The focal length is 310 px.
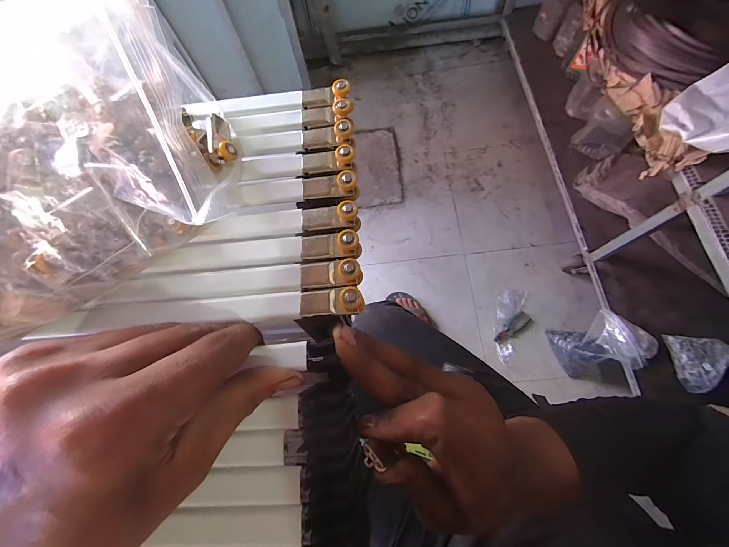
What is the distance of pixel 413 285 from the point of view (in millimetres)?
1262

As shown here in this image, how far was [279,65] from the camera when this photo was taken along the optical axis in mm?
1344

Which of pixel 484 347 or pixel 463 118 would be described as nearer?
pixel 484 347

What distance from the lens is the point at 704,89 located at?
2.146 feet

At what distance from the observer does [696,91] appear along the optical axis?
65.8 centimetres

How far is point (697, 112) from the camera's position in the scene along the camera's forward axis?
0.65 metres

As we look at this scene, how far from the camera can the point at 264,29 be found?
1.21m

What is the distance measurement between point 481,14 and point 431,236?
3.616ft

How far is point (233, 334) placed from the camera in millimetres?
153

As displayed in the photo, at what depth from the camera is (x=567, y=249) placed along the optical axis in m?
1.24

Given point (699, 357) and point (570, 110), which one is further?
point (570, 110)

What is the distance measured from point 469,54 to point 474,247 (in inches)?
39.57

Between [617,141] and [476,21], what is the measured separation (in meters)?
0.93

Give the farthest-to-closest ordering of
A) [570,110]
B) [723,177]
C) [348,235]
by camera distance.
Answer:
[570,110] > [723,177] > [348,235]

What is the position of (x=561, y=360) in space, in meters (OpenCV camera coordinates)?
(0.678, 0.298, 1.057)

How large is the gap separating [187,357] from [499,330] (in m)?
1.18

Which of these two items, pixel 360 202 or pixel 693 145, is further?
pixel 360 202

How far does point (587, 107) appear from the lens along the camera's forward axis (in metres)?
1.11

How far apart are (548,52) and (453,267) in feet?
3.14

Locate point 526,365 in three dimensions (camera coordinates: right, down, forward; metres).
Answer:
(0.577, 0.327, 1.098)

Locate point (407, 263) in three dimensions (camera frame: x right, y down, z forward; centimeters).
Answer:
(18.1, -4.1, 128.8)

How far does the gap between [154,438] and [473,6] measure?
1.93 m

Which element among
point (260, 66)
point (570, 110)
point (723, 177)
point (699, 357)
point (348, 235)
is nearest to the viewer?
point (348, 235)
